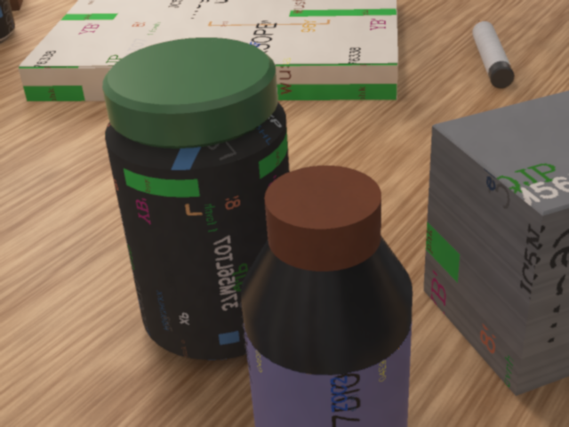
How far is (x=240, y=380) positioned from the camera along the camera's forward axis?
0.292m

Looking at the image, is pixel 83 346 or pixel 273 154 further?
pixel 83 346

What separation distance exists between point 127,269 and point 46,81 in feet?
0.619

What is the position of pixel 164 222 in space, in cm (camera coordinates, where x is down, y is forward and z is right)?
(0.3, 26.1, -3.9)

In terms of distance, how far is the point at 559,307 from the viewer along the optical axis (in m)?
0.261

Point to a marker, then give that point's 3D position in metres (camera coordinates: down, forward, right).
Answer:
(492, 55), at (-0.094, 0.482, 0.125)

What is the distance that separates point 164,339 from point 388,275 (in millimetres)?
114

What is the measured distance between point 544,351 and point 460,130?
0.080 meters

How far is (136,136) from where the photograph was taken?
0.817ft

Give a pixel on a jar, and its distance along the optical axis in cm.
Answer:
(194, 182), 25.0 cm

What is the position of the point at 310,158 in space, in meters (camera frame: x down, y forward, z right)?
(-0.028, 0.420, 0.014)

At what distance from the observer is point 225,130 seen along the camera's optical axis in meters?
0.246

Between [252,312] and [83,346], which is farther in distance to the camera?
[83,346]

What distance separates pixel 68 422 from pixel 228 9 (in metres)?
0.341

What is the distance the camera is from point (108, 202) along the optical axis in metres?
0.396

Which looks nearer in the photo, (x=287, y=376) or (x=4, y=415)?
(x=287, y=376)

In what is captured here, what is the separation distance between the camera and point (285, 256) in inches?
8.05

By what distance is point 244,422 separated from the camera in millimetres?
275

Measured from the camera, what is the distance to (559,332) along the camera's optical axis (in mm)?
268
